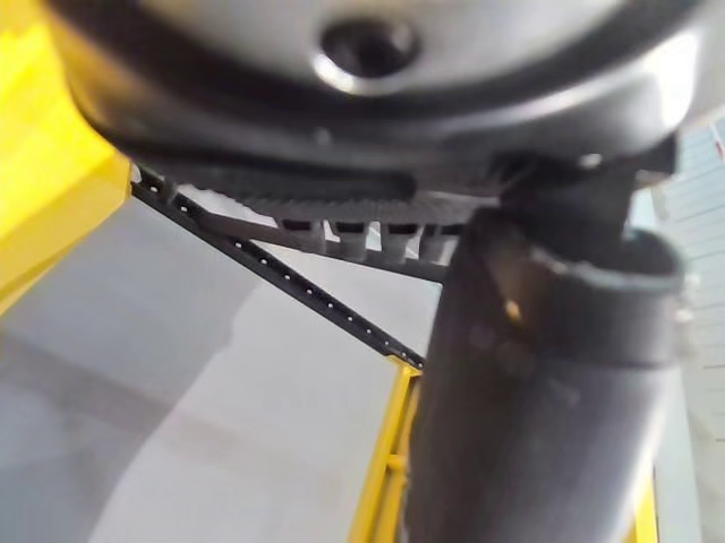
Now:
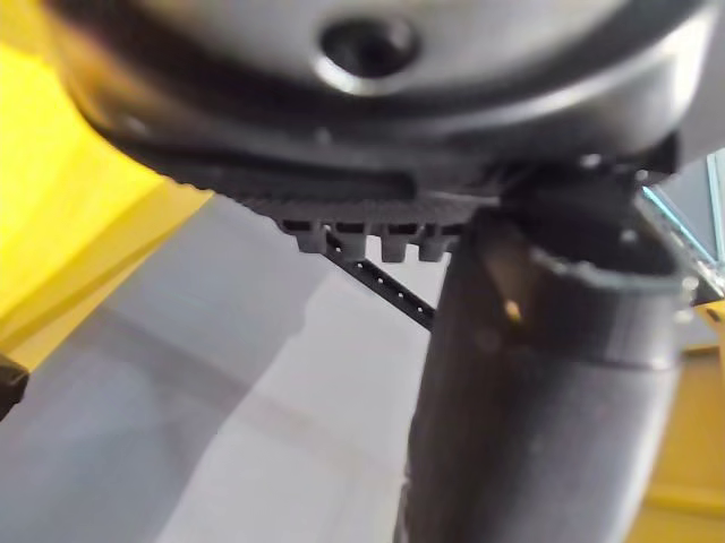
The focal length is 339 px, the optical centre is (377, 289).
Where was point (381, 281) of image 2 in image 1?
[310, 292]
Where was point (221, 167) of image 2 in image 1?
on the gripper
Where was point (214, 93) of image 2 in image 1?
on the gripper
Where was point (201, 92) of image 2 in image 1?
on the gripper
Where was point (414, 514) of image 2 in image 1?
on the gripper
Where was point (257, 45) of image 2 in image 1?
on the gripper
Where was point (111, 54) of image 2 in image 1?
on the gripper
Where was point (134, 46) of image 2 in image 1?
on the gripper
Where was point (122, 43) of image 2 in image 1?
on the gripper
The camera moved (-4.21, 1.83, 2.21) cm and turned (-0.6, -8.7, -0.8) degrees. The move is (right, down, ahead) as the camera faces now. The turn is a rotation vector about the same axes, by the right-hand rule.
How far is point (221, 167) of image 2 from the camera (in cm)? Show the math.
In image 1: it moves with the camera, so can't triangulate
Depth by eye ≈ 4.6 cm
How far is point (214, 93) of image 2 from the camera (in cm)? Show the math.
In image 1: it moves with the camera, so can't triangulate
Depth by eye ≈ 3.9 cm
